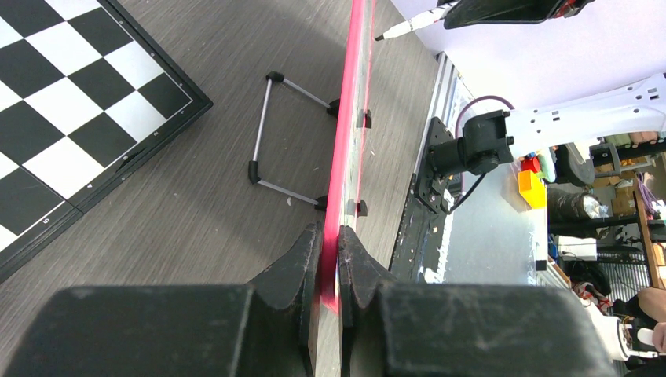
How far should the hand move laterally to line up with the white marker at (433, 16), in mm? Relative to the jaws, the side-to-side position of the white marker at (433, 16) is 81mm right.
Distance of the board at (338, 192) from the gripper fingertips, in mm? The distance from the fingertips to the board at (338, 192) is 21mm.
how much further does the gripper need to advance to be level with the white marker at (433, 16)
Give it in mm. Looking down the gripper's axis, the fingertips are behind the white marker at (433, 16) by 189mm.
